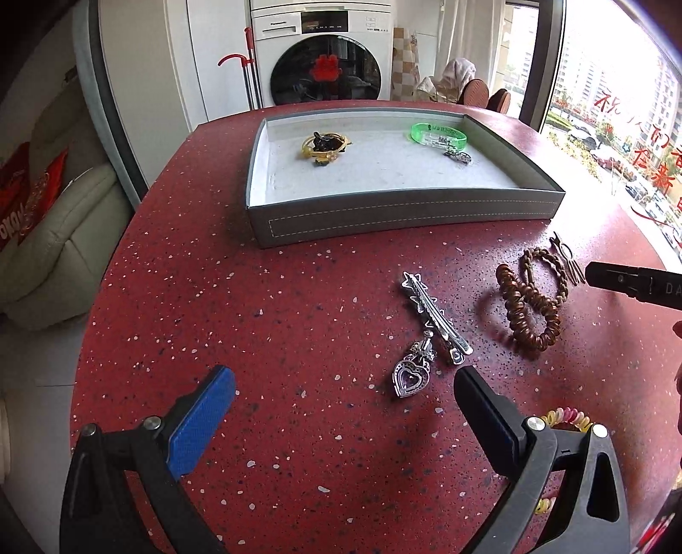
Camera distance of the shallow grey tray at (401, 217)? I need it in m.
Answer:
It's about 0.180 metres away.
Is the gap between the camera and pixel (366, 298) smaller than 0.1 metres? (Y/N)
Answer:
N
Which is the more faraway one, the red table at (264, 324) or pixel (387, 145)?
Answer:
The more distant is pixel (387, 145).
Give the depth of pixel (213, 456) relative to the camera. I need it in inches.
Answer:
I'd estimate 4.0 inches.
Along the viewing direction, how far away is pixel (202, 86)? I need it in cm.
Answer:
The camera is 75.7 centimetres from pixel (202, 86).
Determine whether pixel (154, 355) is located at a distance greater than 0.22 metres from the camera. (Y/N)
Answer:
N
